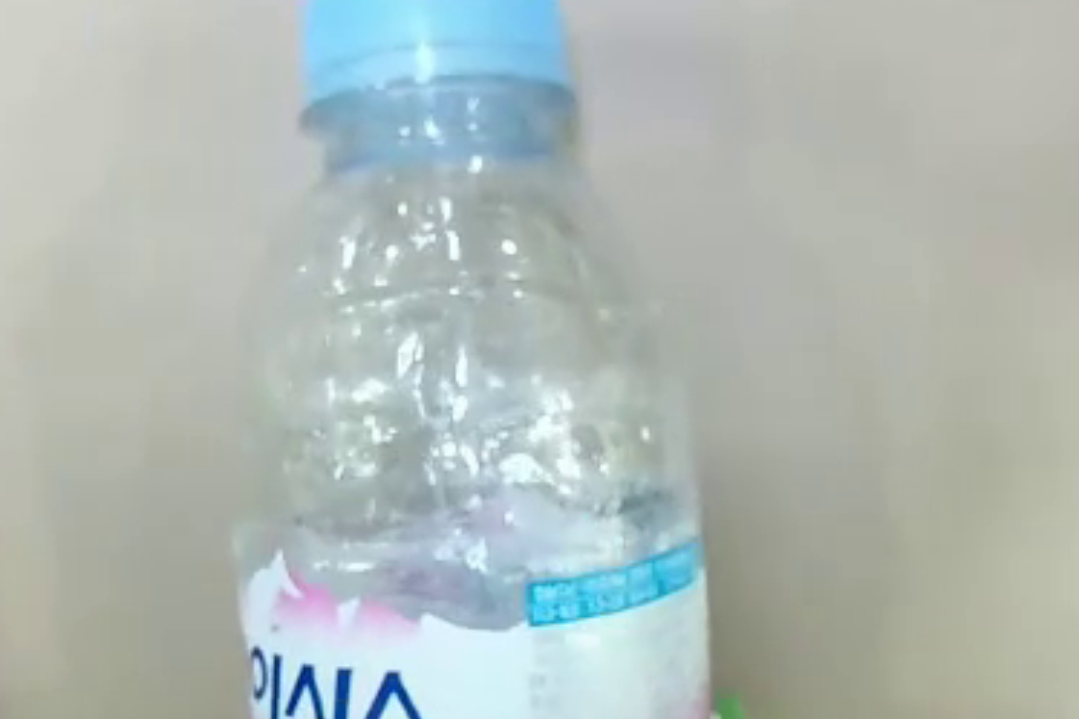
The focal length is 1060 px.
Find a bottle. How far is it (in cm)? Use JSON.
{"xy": [471, 555], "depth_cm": 10.0}
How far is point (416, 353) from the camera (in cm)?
10.1
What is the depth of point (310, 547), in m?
0.104
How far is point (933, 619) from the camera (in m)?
0.154
